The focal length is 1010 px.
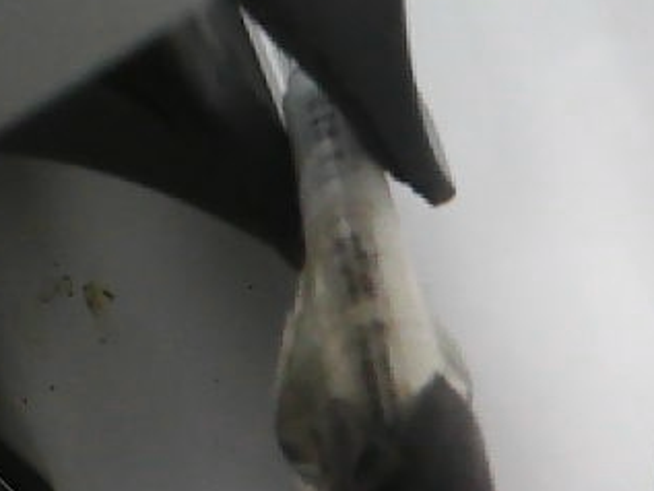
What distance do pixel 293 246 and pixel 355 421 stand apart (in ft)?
0.196

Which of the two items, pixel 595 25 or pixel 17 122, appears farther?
pixel 595 25

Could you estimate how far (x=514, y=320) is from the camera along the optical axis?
1.256ft

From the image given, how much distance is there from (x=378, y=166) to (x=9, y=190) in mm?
1075

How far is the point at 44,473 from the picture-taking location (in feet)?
3.430

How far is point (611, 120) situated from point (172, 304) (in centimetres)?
83.0

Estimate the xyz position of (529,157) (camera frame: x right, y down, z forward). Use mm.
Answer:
(75, -33, 380)

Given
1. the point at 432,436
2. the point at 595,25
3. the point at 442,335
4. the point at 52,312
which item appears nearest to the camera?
the point at 432,436

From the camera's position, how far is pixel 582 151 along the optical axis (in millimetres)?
364

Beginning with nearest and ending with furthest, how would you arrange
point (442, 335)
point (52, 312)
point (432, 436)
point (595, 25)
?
1. point (432, 436)
2. point (442, 335)
3. point (595, 25)
4. point (52, 312)

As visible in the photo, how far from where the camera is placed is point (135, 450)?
1065 mm

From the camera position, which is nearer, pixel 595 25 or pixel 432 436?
pixel 432 436

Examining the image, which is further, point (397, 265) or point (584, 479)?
point (584, 479)

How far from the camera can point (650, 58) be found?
346 millimetres

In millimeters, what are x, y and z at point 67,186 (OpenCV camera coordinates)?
(-300, -68, 1178)

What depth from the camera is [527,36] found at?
0.379m

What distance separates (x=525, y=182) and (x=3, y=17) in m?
0.332

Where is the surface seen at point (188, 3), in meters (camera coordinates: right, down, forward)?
(-0.009, -0.016, 0.067)

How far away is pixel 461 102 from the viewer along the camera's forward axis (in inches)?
15.76

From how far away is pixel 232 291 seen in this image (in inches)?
45.16

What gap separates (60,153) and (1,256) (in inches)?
41.09

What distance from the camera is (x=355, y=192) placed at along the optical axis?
0.494 ft

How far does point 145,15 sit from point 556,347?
0.323m
